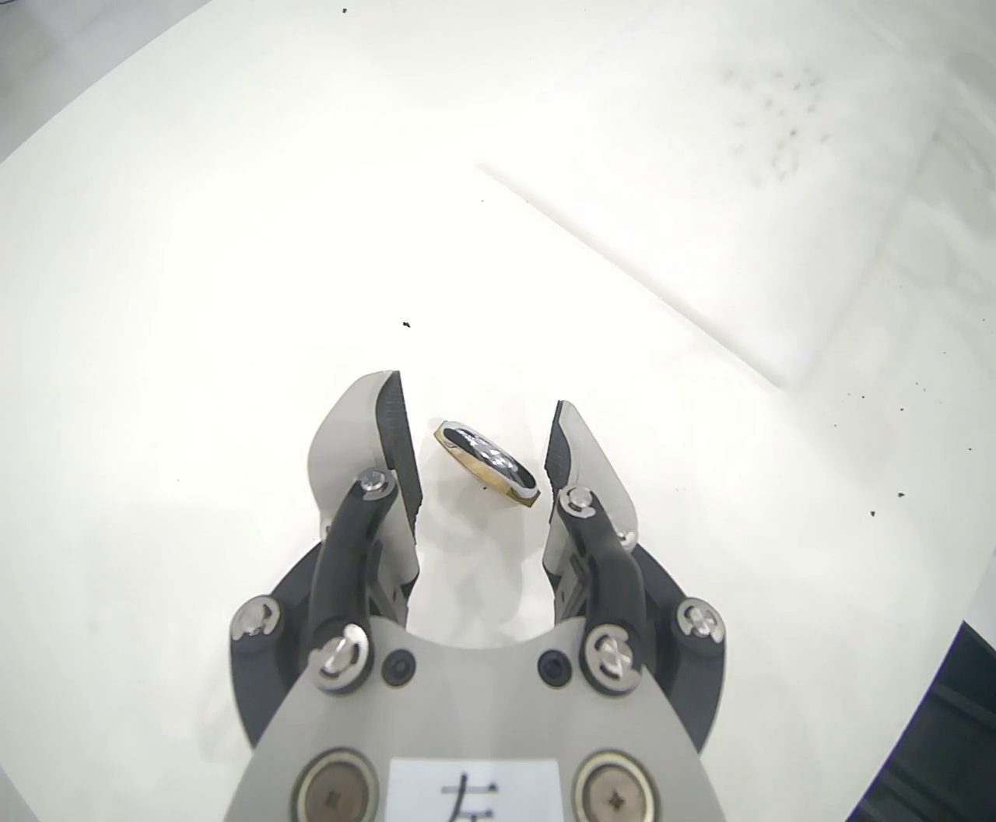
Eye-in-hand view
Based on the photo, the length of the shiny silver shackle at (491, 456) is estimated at 2 inches.
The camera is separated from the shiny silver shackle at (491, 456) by 5 inches.
